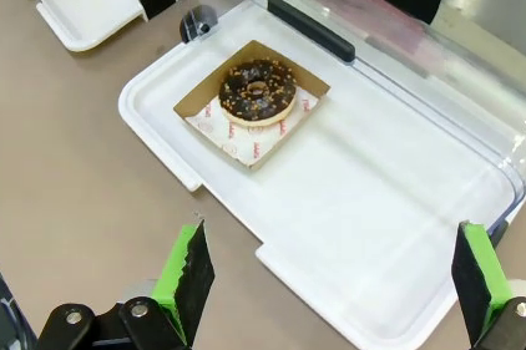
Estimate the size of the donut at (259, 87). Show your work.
Actual size ≈ 9.2 cm
Edge pixels: (219, 93), (296, 93)
Size in the image = 296 − 219 = 77 px
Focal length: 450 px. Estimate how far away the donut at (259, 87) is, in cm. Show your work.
Distance from the camera = focal length × actual size ÷ size in the image = 450 × 9.2 ÷ 77 = 53.8 cm
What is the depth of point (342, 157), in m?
0.512
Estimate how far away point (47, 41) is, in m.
0.628
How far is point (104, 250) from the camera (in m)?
0.448
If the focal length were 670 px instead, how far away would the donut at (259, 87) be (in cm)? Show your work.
Distance from the camera = focal length × actual size ÷ size in the image = 670 × 9.2 ÷ 77 = 80.1 cm
